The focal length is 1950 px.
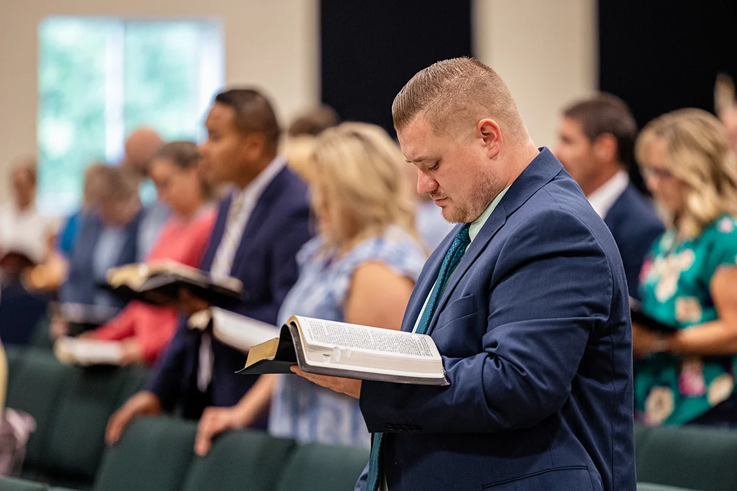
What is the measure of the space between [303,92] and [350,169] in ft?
42.5

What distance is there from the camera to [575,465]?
293 centimetres

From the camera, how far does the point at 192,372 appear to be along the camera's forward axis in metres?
6.31

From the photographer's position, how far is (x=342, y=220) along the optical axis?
5.44m

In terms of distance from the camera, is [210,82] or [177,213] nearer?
[177,213]

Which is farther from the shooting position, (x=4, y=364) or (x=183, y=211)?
(x=183, y=211)

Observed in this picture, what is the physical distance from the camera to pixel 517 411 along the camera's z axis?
9.34 ft

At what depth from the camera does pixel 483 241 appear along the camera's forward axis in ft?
10.4

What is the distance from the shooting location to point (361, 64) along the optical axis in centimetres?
1744

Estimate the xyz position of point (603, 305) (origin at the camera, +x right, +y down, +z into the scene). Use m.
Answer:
(0.35, 0.09, 2.93)

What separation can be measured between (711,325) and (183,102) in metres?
14.0

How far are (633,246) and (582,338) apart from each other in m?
3.67

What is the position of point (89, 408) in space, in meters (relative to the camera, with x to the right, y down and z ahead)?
(-1.12, 0.66, 7.84)

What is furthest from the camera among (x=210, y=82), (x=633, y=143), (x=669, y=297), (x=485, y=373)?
(x=210, y=82)

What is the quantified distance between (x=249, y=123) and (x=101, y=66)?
13379mm

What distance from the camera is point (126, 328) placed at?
8312mm

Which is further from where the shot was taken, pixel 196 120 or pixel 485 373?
pixel 196 120

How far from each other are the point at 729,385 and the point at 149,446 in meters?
1.73

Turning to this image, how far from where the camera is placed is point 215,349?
6117 mm

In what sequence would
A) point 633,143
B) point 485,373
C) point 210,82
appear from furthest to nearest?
point 210,82 → point 633,143 → point 485,373

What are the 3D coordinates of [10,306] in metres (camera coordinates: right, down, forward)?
(-2.24, 0.38, 12.17)

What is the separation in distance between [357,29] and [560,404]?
586 inches

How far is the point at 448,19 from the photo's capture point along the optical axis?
17.2 meters
